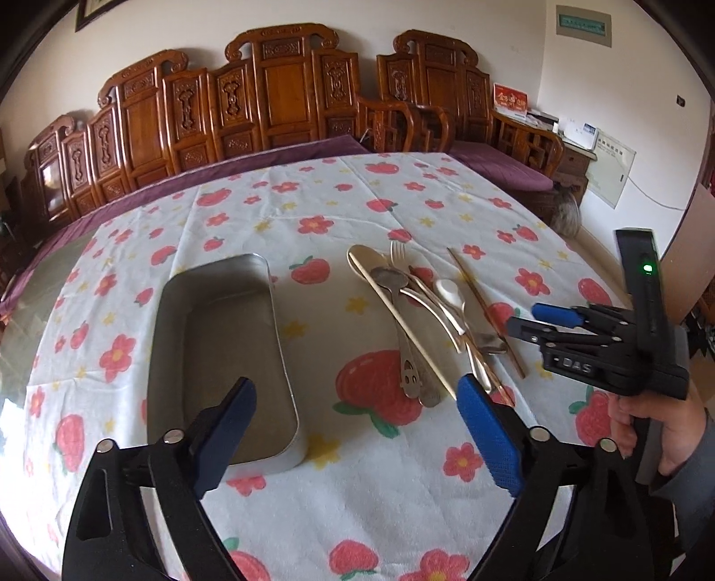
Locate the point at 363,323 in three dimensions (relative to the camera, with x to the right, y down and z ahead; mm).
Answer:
(7, 20, 285)

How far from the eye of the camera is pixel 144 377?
8.91 inches

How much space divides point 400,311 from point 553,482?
0.25 metres

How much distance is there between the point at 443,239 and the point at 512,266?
0.370ft

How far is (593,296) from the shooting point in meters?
0.32

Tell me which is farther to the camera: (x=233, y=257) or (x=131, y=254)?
(x=131, y=254)

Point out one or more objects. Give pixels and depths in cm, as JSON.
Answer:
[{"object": "metal tin", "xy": [219, 352], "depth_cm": 25.3}, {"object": "worktop", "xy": [312, 196], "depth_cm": 47.6}]

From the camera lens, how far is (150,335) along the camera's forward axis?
0.26 m

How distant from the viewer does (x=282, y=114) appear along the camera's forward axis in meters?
1.00

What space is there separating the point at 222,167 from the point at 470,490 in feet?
4.04

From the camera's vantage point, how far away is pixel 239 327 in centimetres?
27.5

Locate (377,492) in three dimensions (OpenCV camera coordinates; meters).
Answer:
(0.016, 0.144, 0.175)

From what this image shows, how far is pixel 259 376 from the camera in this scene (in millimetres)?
239

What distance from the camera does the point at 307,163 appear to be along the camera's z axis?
0.60m

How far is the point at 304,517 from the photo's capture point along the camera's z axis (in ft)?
0.52

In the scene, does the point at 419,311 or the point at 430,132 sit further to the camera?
the point at 430,132

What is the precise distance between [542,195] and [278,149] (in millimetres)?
1197
